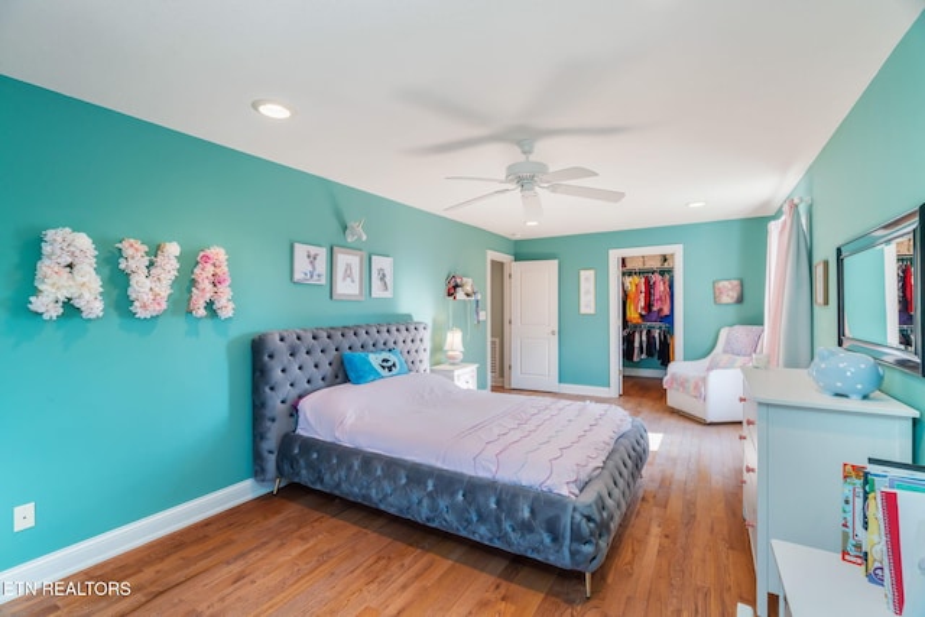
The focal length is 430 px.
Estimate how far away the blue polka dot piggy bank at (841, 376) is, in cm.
177.2
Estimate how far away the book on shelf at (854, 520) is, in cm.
119.0
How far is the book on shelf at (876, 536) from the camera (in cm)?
109.5
